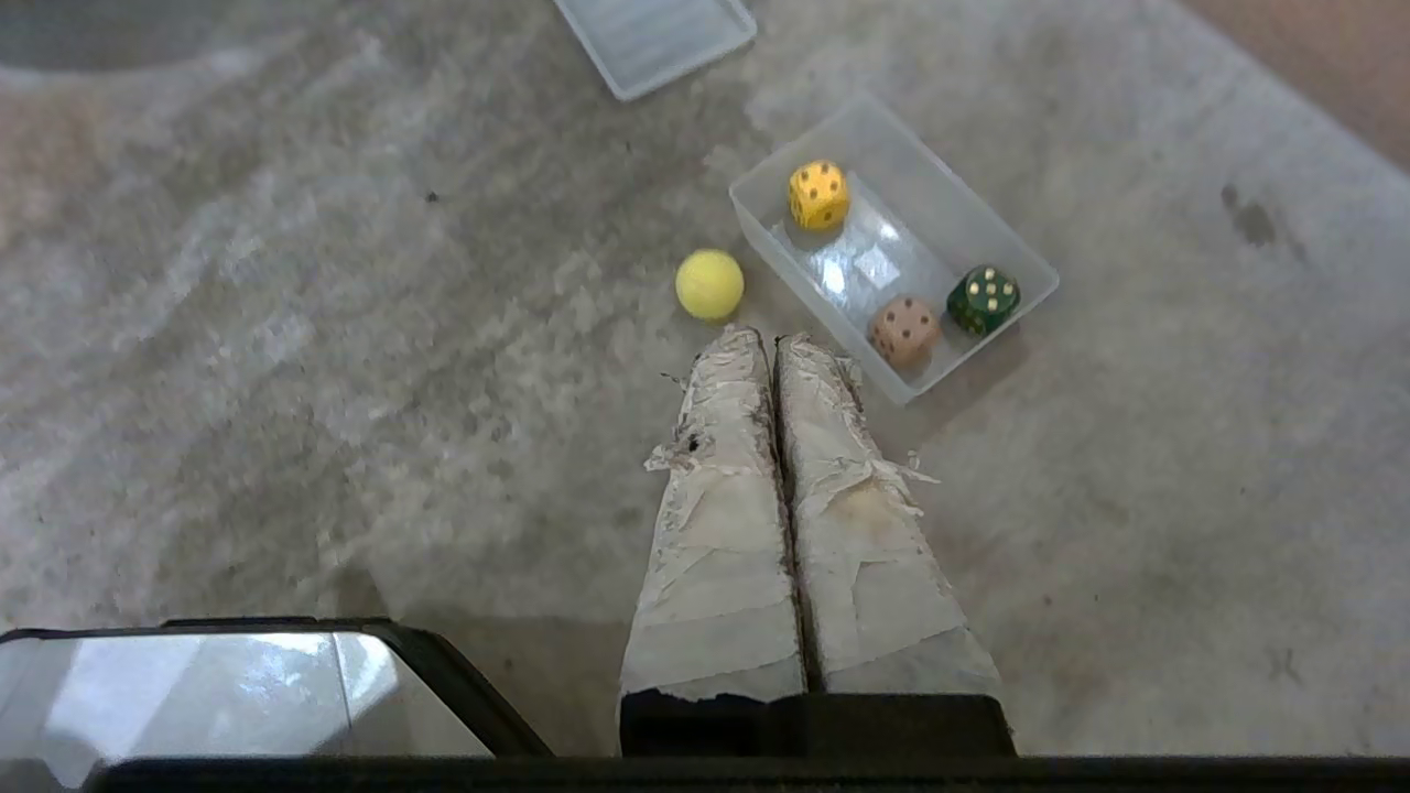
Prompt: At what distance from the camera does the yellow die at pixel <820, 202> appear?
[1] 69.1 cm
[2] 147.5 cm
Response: [1] 69.1 cm

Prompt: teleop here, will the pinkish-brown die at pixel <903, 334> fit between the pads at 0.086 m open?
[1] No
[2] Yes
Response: [2] Yes

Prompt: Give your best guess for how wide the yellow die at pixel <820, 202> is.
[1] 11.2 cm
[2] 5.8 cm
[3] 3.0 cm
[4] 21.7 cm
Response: [2] 5.8 cm

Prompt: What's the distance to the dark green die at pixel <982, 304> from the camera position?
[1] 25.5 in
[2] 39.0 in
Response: [1] 25.5 in

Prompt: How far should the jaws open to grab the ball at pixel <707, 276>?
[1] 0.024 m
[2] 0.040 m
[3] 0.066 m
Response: [3] 0.066 m

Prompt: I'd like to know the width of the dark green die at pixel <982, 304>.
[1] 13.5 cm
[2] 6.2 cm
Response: [2] 6.2 cm

